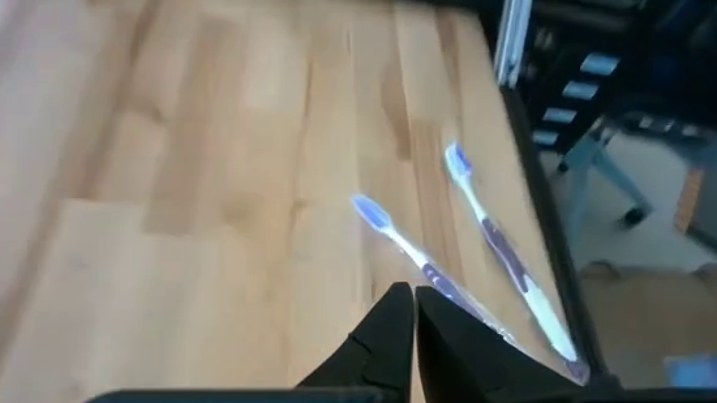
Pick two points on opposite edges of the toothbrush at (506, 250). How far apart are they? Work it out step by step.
True span ≈ 18.1 cm
Endpoints: (447, 148), (574, 369)
Span in pixels = √((574 − 447)² + (369 − 148)²) = 255 px
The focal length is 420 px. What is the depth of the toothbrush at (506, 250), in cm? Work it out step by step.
Distance = focal length × true span ÷ span in pixels = 420 × 18.1 ÷ 255 = 29.8 cm
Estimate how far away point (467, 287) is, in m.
0.281
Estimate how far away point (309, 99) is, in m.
0.338
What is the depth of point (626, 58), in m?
0.514
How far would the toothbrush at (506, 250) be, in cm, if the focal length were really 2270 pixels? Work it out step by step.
Distance = focal length × true span ÷ span in pixels = 2270 × 18.1 ÷ 255 = 161.1 cm
